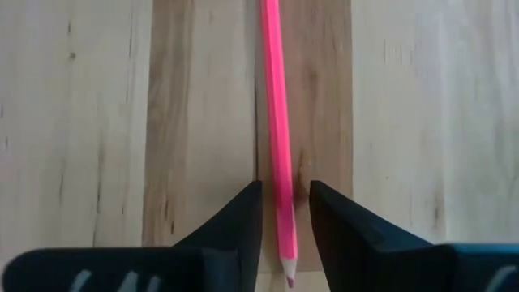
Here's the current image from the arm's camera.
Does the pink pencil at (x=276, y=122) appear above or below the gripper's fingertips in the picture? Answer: Above.
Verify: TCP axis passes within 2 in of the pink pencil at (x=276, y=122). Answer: yes
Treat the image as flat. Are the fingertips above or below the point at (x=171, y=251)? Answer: Above.
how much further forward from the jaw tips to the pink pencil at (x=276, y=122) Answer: Approximately 0.3 in.
